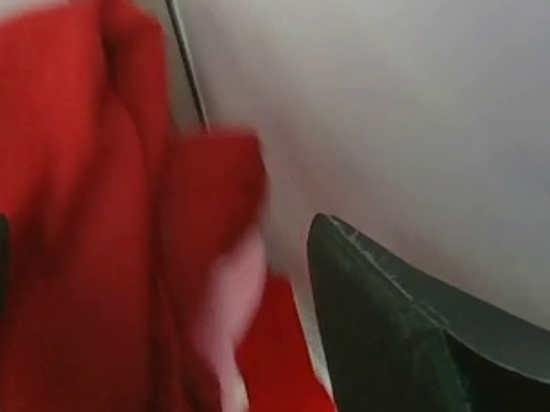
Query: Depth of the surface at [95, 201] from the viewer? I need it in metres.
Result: 0.156m
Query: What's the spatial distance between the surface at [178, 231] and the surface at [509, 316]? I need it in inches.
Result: 3.5in
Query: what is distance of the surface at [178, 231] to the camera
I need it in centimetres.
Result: 16.8cm
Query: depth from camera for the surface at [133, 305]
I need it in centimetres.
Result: 14.9cm
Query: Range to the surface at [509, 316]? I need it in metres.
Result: 0.098m
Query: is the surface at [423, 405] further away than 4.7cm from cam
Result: Yes
